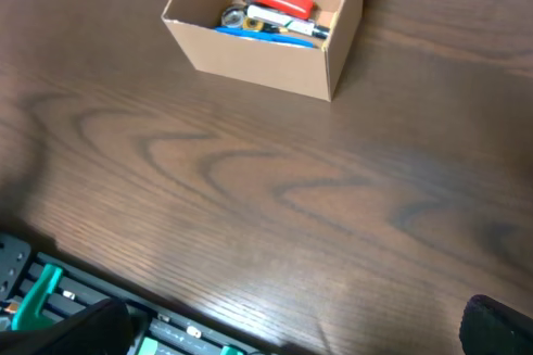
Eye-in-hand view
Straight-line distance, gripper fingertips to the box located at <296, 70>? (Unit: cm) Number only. 34
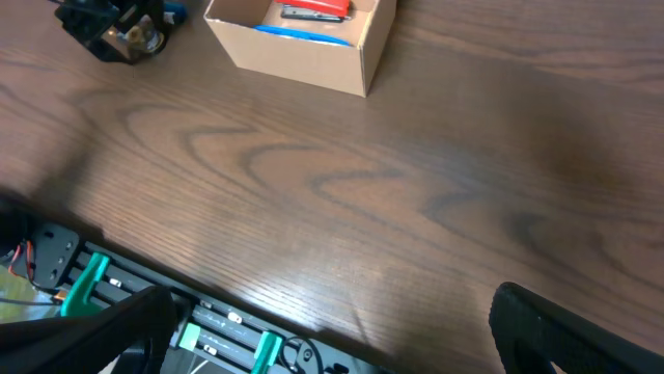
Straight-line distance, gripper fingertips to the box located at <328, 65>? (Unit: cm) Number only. 34
